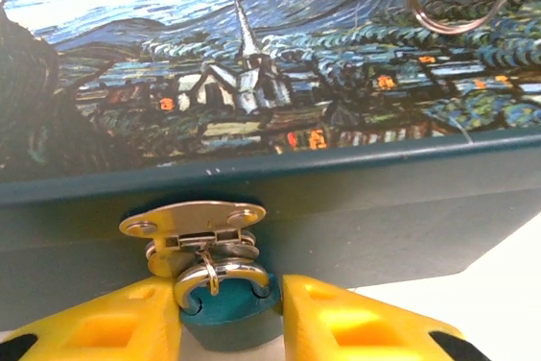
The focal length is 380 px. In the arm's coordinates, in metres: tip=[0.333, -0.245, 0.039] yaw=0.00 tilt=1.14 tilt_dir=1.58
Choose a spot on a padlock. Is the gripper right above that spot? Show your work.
Padlock: at (230, 326)
Going straight down, the gripper lands at: (231, 295)
Gap right in the picture ≈ 0.000 m
Gap up in the picture ≈ -0.008 m
Picture right, in the arm's axes = (cos(yaw), sin(yaw)) = (cos(0.00), sin(0.00)) = (1.000, 0.000)
Picture up, in the arm's axes = (-sin(yaw), cos(yaw)) = (0.000, 1.000)
Move = gap right * picture right + gap up * picture up = 0.000 * (1.000, 0.000) + (-0.008) * (0.000, 1.000) = (0.000, -0.008) m
Target = tip + move = (0.333, -0.245) + (0.000, -0.008) = (0.333, -0.253) m
Length of the move = sqrt(0.000^2 + (-0.008)^2) = 0.008 m
Lined up (within 0.02 m)? 0.008 < 0.02, so yes
